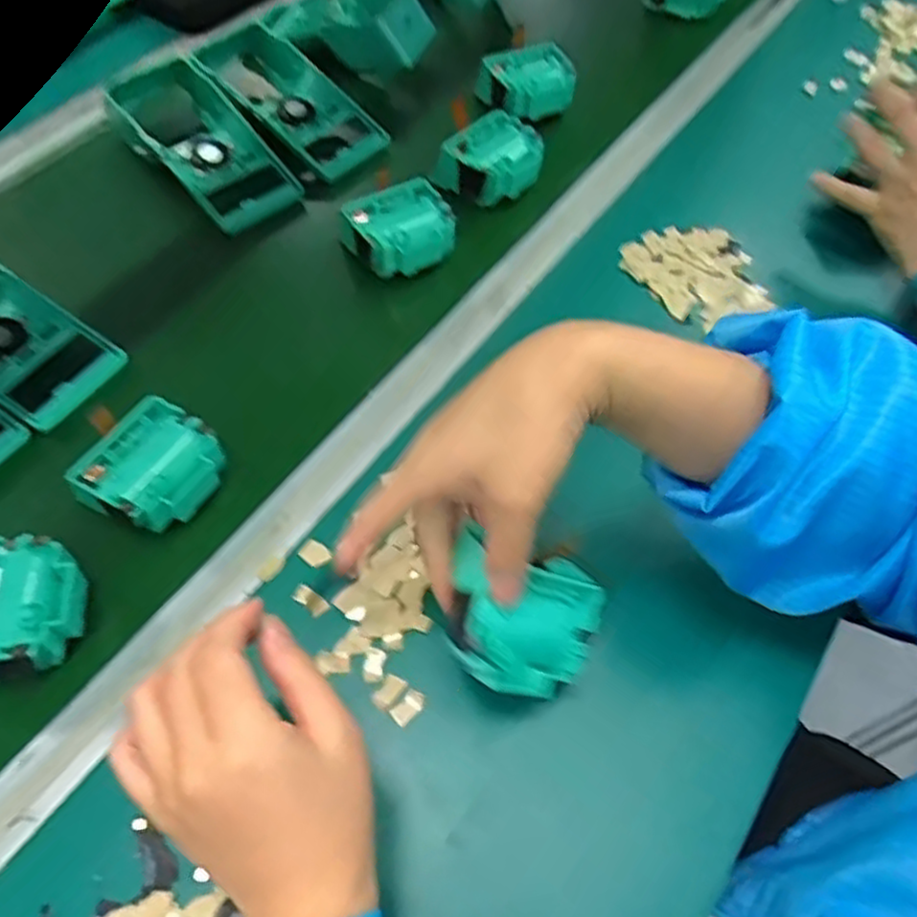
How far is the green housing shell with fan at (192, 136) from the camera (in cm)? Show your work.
Opposite edges: (133, 75), (264, 221)
Physical size ≈ 16.5 cm
Apparent size = √((264 - 133)² + (221 - 75)²) = 196 px
Focal length ≈ 720 px
Distance from the camera = focal length × physical size / apparent size = 720 × 16.5 / 196 = 60.6 cm
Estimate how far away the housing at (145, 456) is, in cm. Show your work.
Opposite edges: (102, 513), (200, 419)
Physical size ≈ 8.5 cm
Apparent size = √((200 - 102)² + (513 - 419)²) = 136 px
Distance from the camera = focal length × physical size / apparent size = 720 × 8.5 / 136 = 45.0 cm
